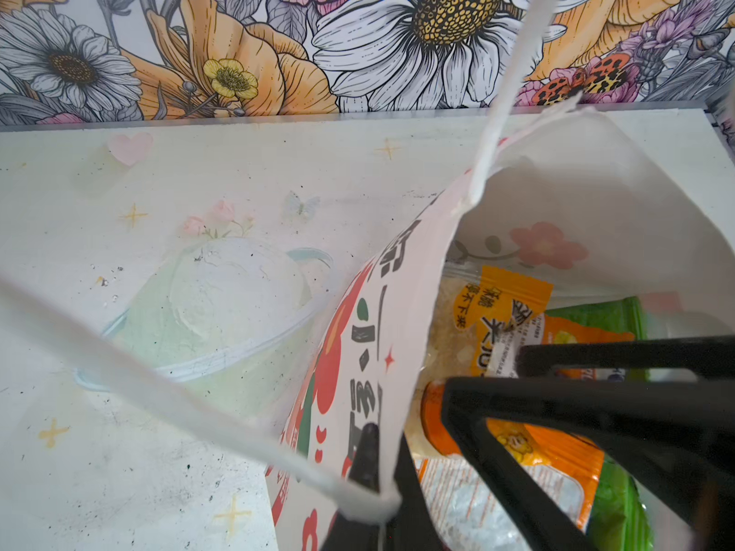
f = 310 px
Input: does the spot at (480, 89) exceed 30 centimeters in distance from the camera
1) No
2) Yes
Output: 2) Yes
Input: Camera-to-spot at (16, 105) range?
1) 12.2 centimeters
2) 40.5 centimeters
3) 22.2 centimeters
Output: 2) 40.5 centimeters
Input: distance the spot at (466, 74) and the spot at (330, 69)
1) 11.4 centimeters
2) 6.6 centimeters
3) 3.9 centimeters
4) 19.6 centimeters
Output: 4) 19.6 centimeters
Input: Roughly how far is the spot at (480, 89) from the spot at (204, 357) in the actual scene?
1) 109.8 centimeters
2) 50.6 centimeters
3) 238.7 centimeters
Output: 2) 50.6 centimeters
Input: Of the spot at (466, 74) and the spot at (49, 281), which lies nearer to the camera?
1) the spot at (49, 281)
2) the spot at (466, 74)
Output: 1) the spot at (49, 281)
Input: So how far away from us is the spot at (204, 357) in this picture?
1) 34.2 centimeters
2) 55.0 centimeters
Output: 1) 34.2 centimeters
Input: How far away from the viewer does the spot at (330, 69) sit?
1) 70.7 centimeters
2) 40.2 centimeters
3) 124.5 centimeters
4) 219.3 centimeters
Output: 2) 40.2 centimeters
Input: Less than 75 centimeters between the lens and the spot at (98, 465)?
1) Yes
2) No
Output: 1) Yes
